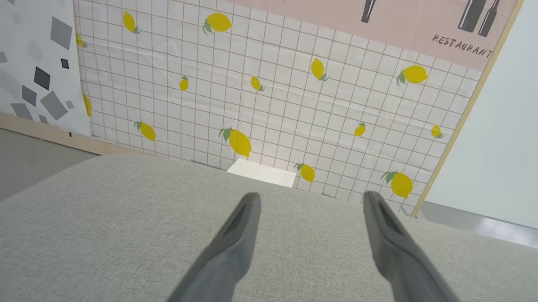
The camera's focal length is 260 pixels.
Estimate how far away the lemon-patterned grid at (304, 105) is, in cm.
84.2
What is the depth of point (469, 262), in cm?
33.9
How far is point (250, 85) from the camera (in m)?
0.812
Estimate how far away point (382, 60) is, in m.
0.742
